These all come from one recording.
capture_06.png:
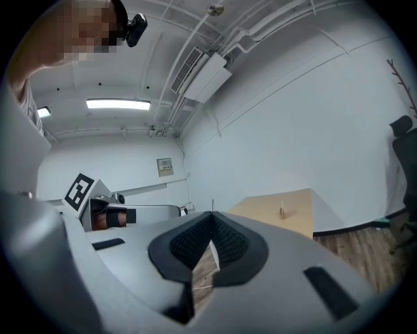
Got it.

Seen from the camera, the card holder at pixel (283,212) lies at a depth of 0.66 m.
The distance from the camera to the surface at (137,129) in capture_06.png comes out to 2.19 m.
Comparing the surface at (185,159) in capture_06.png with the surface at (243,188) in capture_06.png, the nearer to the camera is the surface at (243,188) in capture_06.png.
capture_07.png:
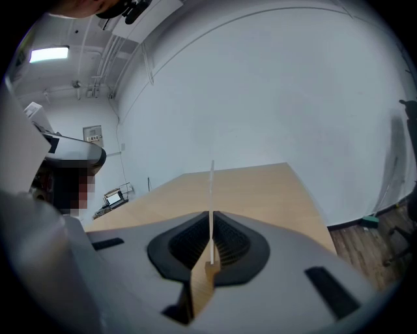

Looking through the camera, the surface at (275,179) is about 0.44 m away.
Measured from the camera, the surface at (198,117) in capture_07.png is 0.82 m away.
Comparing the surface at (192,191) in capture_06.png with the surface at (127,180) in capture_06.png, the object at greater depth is the surface at (192,191) in capture_06.png.
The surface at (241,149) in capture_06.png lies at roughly 1.62 m from the camera.
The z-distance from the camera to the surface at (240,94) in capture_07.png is 0.61 m.
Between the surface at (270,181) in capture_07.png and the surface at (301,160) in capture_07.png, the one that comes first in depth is the surface at (270,181) in capture_07.png.
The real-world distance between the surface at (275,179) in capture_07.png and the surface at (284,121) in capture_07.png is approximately 0.41 m.
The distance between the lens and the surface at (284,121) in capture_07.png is 0.53 m.
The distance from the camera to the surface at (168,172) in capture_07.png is 1.21 m.
